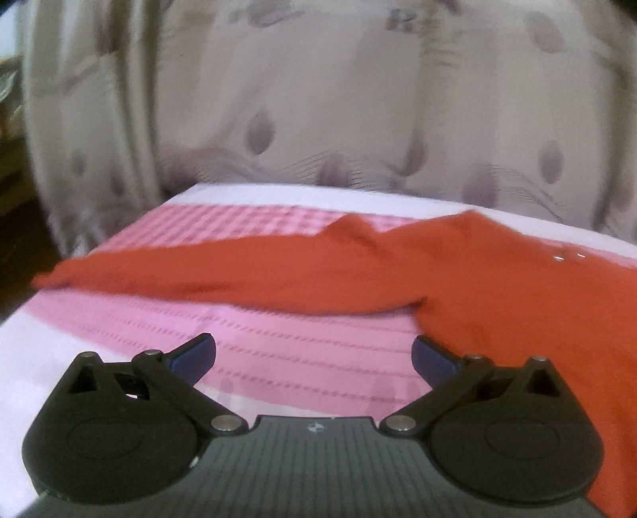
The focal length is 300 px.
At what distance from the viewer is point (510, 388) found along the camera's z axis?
0.206 ft

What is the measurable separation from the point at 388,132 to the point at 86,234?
793mm

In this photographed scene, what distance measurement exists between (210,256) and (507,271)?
29.0 cm

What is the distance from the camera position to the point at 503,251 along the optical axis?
0.866 feet

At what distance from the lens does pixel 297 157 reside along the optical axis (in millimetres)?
493

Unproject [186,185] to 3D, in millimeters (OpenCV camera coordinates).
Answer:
(-248, -156, 528)

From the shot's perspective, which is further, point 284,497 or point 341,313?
point 341,313

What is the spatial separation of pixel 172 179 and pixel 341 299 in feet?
1.488

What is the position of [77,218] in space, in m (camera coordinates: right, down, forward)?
(-0.647, -0.125, 0.612)

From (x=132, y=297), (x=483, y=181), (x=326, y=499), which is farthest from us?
(x=483, y=181)

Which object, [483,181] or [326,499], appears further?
[483,181]

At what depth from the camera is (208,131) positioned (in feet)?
1.547

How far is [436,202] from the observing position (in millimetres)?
452

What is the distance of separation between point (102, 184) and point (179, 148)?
1.000 ft

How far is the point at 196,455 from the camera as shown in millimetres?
45

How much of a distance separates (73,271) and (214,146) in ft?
1.129

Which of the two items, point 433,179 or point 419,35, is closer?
point 419,35

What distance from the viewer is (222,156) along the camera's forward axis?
51.0cm

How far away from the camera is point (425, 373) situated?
0.406ft

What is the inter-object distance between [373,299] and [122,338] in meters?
0.198

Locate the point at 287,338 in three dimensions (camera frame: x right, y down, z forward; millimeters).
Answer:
(-18, 50, 198)

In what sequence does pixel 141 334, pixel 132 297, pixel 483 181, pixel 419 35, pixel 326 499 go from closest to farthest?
pixel 326 499 < pixel 141 334 < pixel 132 297 < pixel 419 35 < pixel 483 181

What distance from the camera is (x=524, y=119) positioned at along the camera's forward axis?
0.359 m
